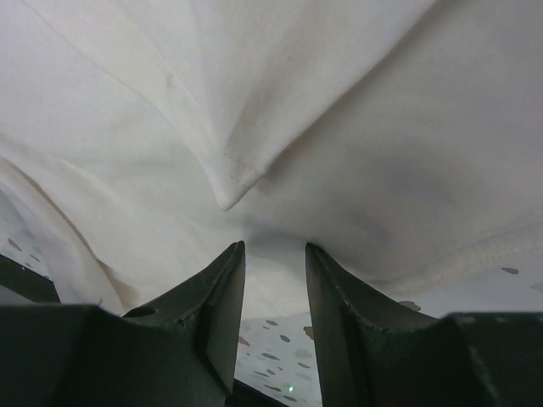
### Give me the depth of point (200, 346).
Approximately 67 millimetres.

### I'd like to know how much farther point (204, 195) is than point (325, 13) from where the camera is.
Approximately 72 millimetres.

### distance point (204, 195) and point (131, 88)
Approximately 53 millimetres.

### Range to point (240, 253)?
Approximately 130 millimetres.

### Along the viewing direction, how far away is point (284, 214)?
Approximately 140 millimetres.

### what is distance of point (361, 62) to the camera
Approximately 85 millimetres.

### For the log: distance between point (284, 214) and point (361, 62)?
Approximately 71 millimetres.

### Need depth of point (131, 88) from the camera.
Approximately 125 millimetres.

